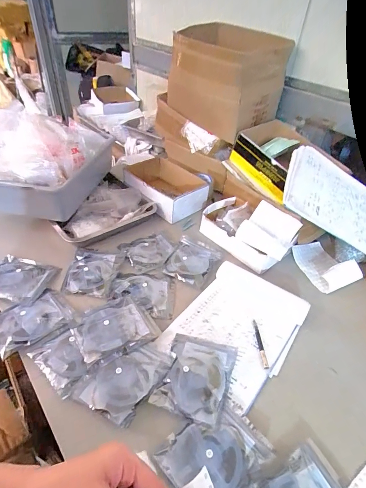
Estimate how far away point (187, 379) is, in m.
0.512
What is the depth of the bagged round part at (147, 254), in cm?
75.5
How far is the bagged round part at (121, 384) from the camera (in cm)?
50.0
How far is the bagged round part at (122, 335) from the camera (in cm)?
56.9
